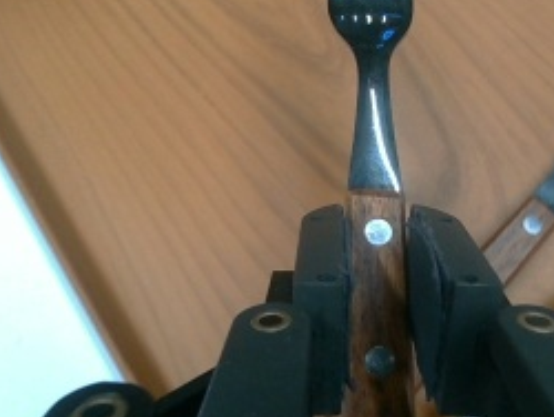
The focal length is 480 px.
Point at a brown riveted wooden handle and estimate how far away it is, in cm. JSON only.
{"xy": [532, 222], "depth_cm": 15.4}
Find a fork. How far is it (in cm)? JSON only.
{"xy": [368, 14], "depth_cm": 11.8}
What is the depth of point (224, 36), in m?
0.19
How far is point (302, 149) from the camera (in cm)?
17.4
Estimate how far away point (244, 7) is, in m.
0.20
